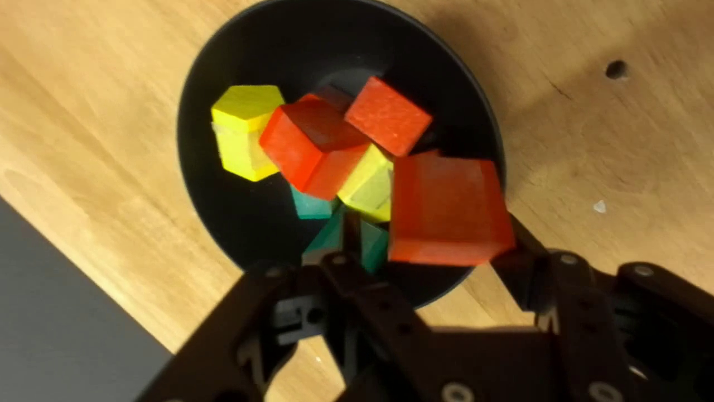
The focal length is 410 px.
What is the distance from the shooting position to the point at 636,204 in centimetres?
22.8

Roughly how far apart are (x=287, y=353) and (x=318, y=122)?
122 millimetres

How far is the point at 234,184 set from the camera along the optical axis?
239mm

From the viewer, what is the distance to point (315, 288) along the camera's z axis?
116 mm

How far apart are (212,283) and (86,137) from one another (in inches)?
6.10

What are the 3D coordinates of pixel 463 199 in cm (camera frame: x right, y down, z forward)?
(3.9, -0.2, 15.3)

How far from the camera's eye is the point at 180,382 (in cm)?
7.8

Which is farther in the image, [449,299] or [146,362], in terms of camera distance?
[146,362]

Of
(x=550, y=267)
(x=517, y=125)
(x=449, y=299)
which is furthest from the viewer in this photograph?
(x=449, y=299)

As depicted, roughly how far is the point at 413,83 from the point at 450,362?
0.18 m

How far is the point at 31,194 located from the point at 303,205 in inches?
11.57

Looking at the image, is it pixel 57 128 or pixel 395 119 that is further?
pixel 57 128

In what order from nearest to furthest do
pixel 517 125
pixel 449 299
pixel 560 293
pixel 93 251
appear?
pixel 560 293 < pixel 517 125 < pixel 449 299 < pixel 93 251

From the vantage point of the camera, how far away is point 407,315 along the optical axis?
3.58 inches

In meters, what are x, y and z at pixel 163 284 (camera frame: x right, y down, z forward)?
(-0.181, 0.075, 0.378)

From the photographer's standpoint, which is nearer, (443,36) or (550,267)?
(550,267)

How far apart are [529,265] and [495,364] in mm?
57

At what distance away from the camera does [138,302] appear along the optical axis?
0.40m

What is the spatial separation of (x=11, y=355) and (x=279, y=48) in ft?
2.24

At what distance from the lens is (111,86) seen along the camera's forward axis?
0.979ft

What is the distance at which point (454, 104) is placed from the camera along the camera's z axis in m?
0.21

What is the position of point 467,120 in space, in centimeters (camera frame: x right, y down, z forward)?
(5.6, -4.3, 21.0)

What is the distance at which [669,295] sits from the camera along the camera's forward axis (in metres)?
0.11
